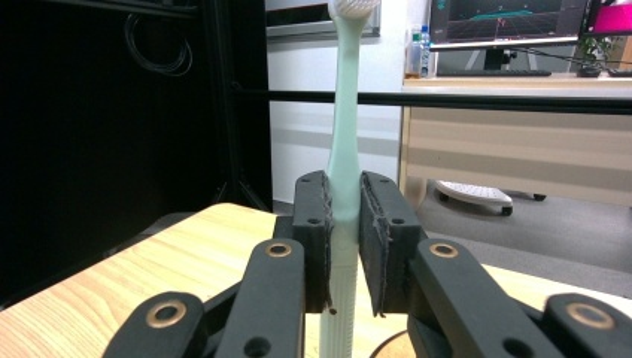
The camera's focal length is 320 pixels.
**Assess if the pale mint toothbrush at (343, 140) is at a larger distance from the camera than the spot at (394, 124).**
no

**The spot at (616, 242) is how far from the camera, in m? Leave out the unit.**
1.472

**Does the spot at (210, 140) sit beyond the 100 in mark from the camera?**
no

